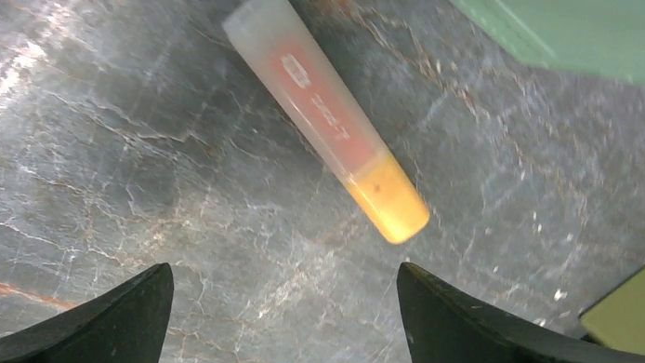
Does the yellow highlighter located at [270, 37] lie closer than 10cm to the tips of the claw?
yes
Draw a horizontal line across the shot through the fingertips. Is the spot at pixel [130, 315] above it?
no
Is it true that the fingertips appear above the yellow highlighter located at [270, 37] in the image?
no
